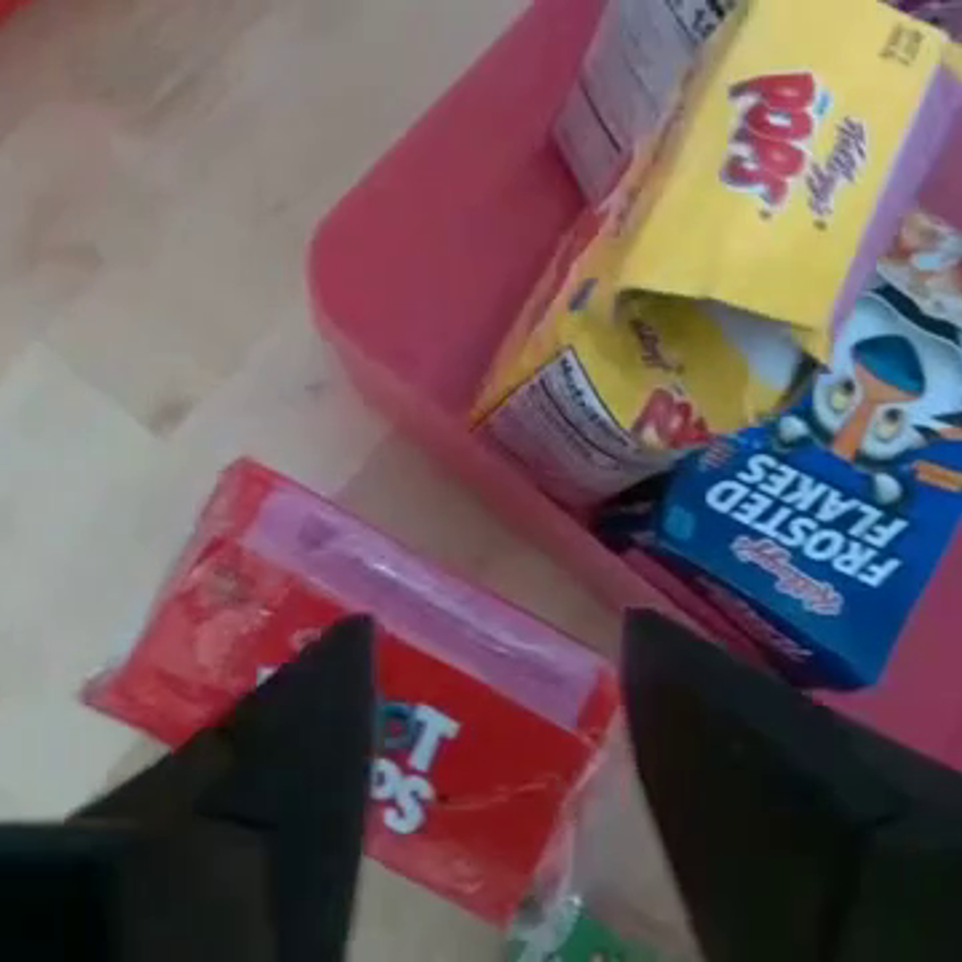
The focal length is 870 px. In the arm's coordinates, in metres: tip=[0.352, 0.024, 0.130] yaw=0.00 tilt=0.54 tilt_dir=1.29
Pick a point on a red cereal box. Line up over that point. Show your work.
Red cereal box: at (252, 621)
Where the gripper would land: (471, 640)
Error right in the image ~ -0.031 m
Error up in the image ~ 0.003 m
Image right, in the arm's axes = (cos(yaw), sin(yaw)) = (cos(0.00), sin(0.00)) = (1.000, 0.000)
Image up, in the arm's axes = (-sin(yaw), cos(yaw)) = (0.000, 1.000)
Move = error right * image right + error up * image up = -0.031 * (1.000, 0.000) + 0.003 * (0.000, 1.000) = (-0.031, 0.003) m
Goal = tip + move = (0.352, 0.024) + (-0.031, 0.003) = (0.321, 0.027) m
Length of the move = sqrt((-0.031)**2 + 0.003**2) = 0.031 m
Lined up before moving (within 0.02 m)? 0.031 >= 0.02, so no
